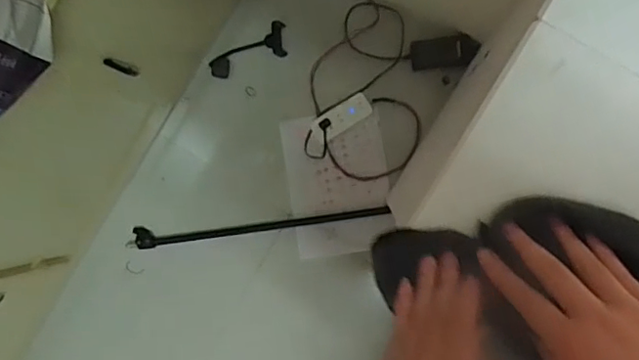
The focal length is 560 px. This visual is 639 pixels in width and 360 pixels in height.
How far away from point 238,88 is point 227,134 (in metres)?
0.102

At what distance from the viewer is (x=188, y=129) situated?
1192mm

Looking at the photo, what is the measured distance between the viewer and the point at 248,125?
117.8cm

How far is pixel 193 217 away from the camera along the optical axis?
48.26 inches

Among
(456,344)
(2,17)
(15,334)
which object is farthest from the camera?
(15,334)

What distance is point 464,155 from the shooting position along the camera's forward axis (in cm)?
38.3

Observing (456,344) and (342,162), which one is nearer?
(456,344)

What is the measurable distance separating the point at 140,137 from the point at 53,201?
21.9 centimetres

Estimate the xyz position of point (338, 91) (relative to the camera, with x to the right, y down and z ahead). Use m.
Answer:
(0.039, -0.183, 1.150)

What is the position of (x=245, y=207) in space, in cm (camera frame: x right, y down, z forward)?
(-16.1, 6.1, 121.4)

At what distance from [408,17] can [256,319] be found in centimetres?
77.2

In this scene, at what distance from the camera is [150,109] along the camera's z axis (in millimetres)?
1130

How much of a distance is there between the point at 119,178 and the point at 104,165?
6.9 cm

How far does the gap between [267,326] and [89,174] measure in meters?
0.540

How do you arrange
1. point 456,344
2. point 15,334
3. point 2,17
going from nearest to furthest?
1. point 456,344
2. point 2,17
3. point 15,334

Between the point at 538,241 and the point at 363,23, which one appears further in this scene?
the point at 363,23

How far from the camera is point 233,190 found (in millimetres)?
1209

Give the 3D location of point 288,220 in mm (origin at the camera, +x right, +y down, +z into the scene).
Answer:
(-66, 87, 1197)

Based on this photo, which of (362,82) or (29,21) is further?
(362,82)

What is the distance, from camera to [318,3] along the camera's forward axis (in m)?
1.129

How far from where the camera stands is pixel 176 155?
3.933ft

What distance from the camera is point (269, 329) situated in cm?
131.9

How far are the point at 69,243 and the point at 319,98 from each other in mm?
584
